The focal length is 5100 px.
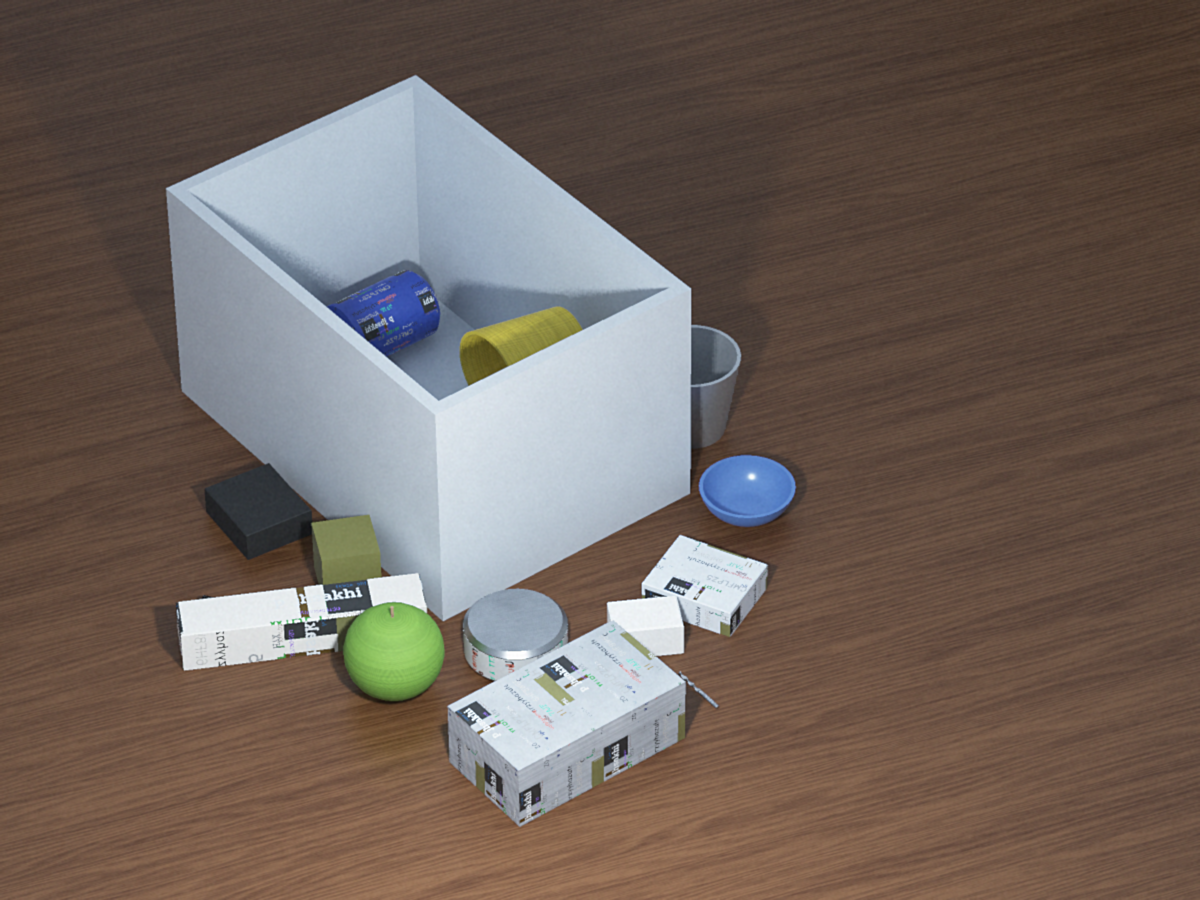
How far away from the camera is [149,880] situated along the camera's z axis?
3.96 m

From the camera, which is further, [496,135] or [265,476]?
[496,135]

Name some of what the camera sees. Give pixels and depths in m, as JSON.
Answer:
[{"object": "bowl", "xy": [747, 490], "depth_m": 4.304}, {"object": "block", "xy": [651, 623], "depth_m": 4.135}]

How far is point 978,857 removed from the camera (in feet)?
13.03

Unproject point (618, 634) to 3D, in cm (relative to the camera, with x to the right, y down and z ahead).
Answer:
(1.5, 14.8, 408.0)

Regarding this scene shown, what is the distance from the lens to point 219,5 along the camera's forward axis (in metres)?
4.86

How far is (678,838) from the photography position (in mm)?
3990

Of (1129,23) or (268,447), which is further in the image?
(1129,23)

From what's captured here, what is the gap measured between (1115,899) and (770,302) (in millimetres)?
784

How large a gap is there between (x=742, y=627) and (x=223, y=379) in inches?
20.05

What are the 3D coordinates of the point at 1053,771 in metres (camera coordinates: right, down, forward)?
(0.360, 0.255, 4.045)

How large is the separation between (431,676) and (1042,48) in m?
1.06

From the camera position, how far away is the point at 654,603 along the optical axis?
13.627 feet

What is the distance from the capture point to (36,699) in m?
4.12

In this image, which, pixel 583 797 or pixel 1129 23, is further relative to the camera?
pixel 1129 23

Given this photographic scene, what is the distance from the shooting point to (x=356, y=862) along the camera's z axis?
3972mm

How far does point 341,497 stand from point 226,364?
0.554ft

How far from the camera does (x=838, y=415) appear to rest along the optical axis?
4386mm
